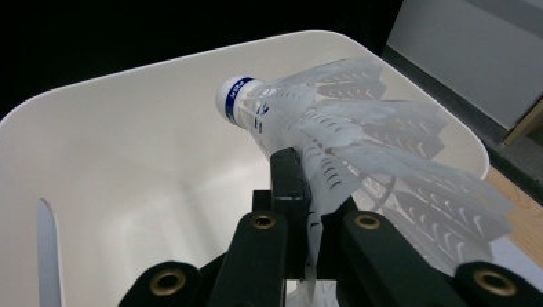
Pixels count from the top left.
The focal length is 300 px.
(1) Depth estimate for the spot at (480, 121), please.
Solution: 1.287 metres
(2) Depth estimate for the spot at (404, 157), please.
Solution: 0.123 metres
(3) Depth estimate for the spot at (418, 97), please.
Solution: 0.213 metres
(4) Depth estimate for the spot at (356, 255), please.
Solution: 0.062 metres
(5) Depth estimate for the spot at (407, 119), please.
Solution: 0.140 metres
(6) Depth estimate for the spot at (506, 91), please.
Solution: 1.161 metres
